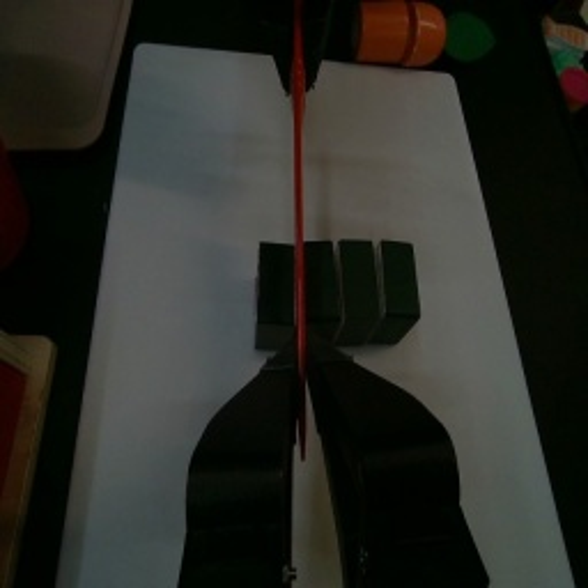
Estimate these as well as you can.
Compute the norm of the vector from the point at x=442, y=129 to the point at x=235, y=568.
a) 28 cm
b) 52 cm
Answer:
a) 28 cm
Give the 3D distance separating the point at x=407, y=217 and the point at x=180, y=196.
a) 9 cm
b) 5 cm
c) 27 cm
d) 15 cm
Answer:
d) 15 cm
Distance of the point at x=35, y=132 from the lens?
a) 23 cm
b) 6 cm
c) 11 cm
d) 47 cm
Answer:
a) 23 cm
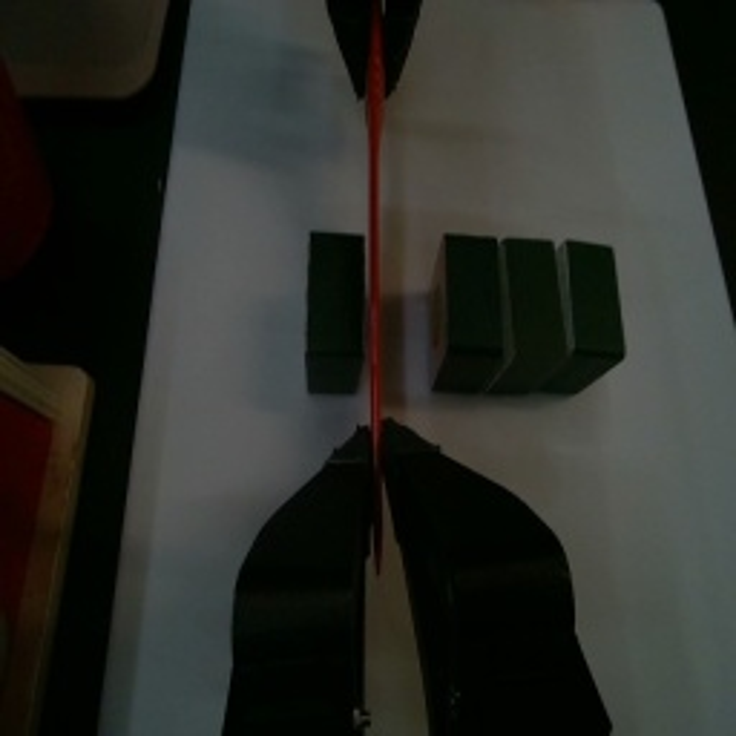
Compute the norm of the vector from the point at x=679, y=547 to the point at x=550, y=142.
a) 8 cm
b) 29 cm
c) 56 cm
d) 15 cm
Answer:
d) 15 cm
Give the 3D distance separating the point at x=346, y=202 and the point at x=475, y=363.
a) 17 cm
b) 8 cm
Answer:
b) 8 cm
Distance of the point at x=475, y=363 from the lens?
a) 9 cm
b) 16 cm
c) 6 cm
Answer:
b) 16 cm
